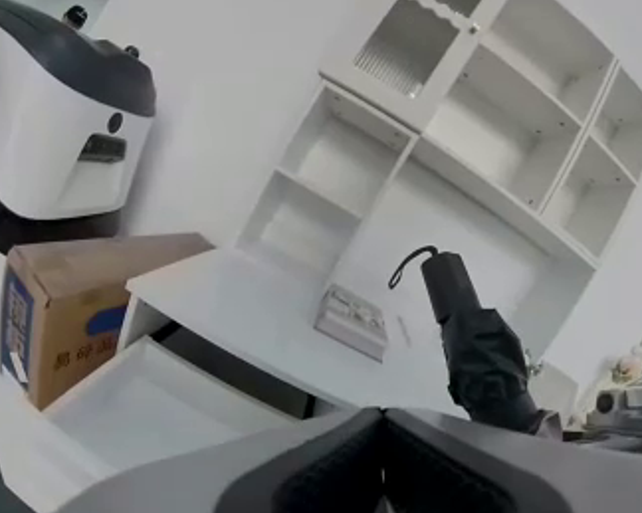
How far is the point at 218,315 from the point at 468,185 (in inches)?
31.44

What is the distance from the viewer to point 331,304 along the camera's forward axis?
728 millimetres

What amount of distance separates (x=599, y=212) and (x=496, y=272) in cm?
44.6

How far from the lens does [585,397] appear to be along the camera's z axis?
1.033 meters

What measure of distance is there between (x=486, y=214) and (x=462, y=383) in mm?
947

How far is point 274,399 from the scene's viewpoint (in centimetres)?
69.0

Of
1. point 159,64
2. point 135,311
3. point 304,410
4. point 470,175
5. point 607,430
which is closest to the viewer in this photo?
point 607,430

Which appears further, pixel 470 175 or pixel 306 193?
pixel 306 193

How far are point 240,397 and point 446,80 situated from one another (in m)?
0.870

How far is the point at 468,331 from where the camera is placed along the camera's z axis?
0.180 m

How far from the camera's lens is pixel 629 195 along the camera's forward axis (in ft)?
2.160

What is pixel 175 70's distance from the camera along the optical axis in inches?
40.04

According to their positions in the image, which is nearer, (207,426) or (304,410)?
(207,426)

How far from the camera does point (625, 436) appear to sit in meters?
0.125

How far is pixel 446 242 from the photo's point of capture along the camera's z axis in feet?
3.235

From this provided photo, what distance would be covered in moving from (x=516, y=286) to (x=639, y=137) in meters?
0.761

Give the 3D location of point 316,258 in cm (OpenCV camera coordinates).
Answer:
(-1.8, 0.7, 106.1)

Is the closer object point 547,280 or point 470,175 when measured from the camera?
point 470,175

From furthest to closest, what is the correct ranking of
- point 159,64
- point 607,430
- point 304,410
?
point 159,64, point 304,410, point 607,430

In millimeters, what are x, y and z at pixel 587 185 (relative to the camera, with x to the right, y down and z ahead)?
(1026, -297, 869)

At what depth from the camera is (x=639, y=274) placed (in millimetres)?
910

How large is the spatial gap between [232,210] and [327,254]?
370mm

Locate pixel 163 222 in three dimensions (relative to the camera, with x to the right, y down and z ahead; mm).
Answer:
(-598, -127, 1107)
